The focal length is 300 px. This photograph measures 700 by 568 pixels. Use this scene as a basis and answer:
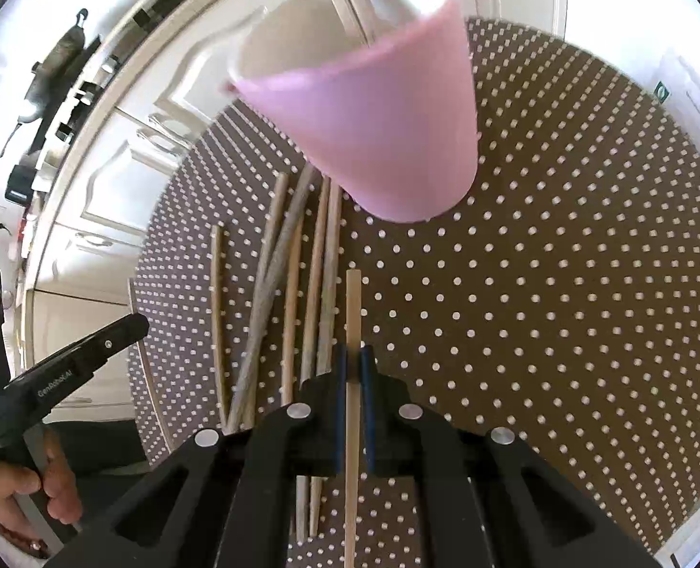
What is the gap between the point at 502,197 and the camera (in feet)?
0.438

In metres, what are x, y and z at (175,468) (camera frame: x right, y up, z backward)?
(-0.041, -0.044, -0.051)

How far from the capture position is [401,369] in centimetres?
14.2

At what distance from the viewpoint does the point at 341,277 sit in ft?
0.536

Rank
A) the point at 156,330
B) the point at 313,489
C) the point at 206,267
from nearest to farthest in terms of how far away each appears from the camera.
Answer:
the point at 313,489 < the point at 206,267 < the point at 156,330

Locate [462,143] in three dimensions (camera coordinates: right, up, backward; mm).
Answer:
(47, 59, -108)

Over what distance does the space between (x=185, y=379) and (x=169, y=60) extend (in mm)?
563

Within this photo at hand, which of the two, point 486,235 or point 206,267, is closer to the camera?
point 486,235

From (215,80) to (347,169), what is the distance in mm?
581

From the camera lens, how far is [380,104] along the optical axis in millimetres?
71

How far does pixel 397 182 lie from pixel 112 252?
1.008m

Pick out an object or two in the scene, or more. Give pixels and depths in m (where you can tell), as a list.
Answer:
- table (568,280): 0.115 m
- pan (58,64)
- pink cup (381,126): 0.080 m

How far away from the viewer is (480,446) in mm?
65

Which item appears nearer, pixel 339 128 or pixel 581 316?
pixel 339 128

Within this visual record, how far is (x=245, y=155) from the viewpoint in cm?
21.4

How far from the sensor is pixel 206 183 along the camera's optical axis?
0.230 metres

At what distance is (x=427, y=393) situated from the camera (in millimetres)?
135

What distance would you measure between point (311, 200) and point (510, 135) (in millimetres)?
128
